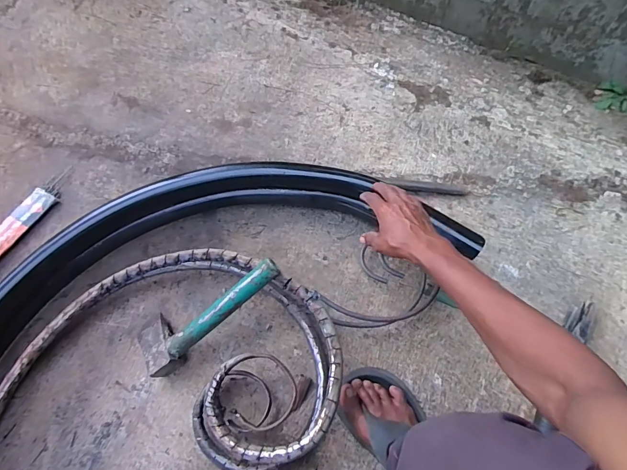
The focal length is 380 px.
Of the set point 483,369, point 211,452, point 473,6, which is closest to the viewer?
point 211,452

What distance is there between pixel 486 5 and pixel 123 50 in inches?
33.08

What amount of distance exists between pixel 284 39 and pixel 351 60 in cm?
17.4

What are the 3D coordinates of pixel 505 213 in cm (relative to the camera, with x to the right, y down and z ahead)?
(37.9, -4.2, 75.4)

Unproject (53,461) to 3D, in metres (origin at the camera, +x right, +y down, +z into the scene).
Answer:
(-0.403, 0.351, 0.591)

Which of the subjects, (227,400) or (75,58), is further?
(75,58)

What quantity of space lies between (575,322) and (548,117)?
456 millimetres

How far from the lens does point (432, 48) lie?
0.916 metres

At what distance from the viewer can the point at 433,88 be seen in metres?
0.870

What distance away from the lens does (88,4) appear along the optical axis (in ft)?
3.225

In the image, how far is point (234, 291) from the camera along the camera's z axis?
59.9cm

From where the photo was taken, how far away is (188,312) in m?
0.675

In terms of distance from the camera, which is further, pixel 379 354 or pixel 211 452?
pixel 379 354

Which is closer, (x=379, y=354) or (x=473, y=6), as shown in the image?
(x=379, y=354)

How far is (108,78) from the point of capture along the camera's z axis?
2.882 feet

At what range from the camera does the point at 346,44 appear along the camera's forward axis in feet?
3.024

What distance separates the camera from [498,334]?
400 mm

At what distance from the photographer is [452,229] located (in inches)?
25.24

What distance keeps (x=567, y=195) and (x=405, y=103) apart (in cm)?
38.5

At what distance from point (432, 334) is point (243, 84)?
66.7 centimetres

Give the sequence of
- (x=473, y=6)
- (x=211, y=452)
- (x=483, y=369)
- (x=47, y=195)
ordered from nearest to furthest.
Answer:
(x=211, y=452) → (x=483, y=369) → (x=47, y=195) → (x=473, y=6)

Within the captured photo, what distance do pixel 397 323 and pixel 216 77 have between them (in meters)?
0.672

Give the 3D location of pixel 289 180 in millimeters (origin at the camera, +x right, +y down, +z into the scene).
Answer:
(-45, -99, 695)
